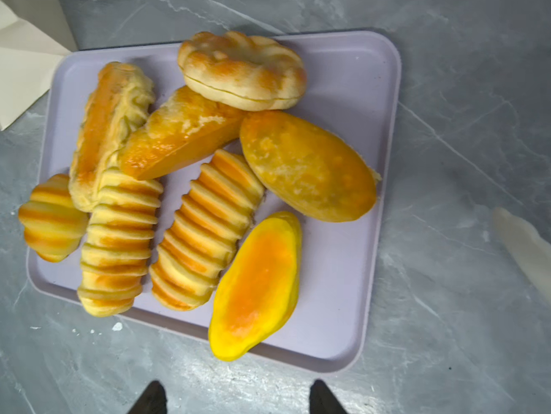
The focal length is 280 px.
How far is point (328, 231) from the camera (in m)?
0.251
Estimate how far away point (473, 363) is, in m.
0.214
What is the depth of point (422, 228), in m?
0.228
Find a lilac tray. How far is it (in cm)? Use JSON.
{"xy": [349, 119], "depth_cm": 24.8}
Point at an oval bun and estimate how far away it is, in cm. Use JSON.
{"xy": [305, 167], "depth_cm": 20.7}
